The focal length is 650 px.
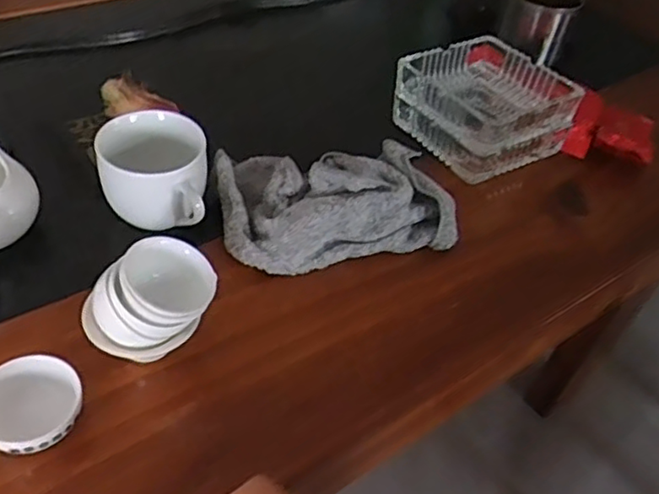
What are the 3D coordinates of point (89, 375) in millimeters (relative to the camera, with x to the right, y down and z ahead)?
(-146, 78, 390)

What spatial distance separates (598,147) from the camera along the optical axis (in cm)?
61.5

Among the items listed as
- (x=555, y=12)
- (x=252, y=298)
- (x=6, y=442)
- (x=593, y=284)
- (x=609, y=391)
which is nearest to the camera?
(x=6, y=442)

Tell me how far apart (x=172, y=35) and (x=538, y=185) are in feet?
1.348

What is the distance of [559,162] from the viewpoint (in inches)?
23.47

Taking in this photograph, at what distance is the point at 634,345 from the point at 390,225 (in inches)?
41.65

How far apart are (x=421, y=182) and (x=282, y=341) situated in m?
0.169

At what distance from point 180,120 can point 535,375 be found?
961mm

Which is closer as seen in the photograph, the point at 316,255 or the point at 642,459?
the point at 316,255

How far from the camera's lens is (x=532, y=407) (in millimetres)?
1218

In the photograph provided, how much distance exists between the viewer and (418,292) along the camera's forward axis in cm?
46.8

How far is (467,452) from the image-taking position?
1134 mm

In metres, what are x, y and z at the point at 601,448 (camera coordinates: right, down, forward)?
(0.505, 0.374, 1.203)

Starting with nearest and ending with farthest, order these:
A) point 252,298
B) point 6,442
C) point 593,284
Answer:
point 6,442 → point 252,298 → point 593,284

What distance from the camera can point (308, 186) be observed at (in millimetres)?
480

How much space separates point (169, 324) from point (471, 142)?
300 millimetres

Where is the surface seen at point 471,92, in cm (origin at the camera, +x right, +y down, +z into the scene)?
(13.8, -15.1, 62.8)

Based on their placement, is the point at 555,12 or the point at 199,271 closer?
the point at 199,271

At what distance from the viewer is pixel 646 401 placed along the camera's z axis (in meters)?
1.289

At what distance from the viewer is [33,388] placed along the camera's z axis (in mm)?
351

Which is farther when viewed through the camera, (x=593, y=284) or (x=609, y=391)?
(x=609, y=391)

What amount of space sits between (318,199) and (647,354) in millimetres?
1125

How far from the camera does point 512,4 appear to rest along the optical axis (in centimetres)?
71.8
